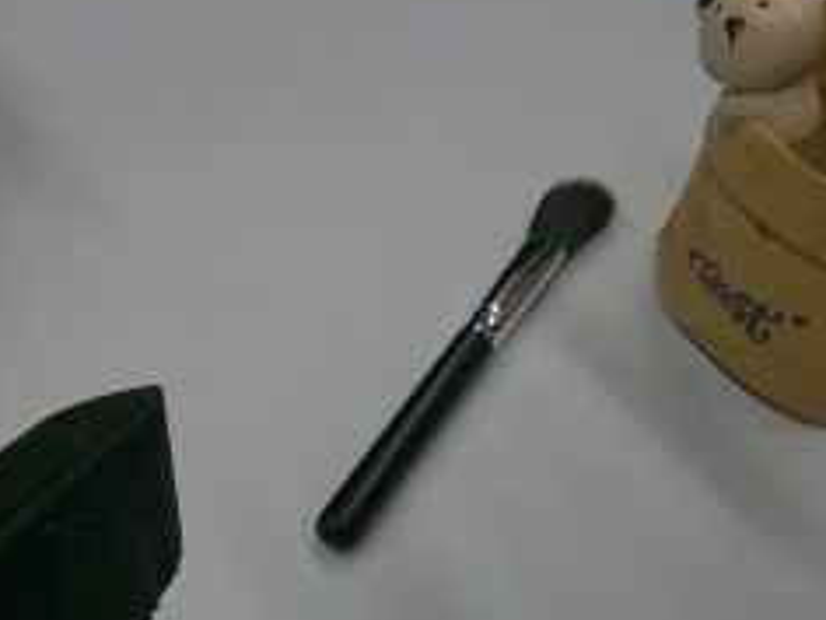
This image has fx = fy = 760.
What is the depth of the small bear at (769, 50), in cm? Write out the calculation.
True size: about 2.5 cm
Edges: (701, 50), (820, 50)
Size in the image = 820 - 701 = 119 px
Depth = focal length * true size / size in the image = 760 * 2.5 / 119 = 16.0 cm
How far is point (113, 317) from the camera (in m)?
0.248
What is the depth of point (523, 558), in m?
0.193
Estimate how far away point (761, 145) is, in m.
0.171
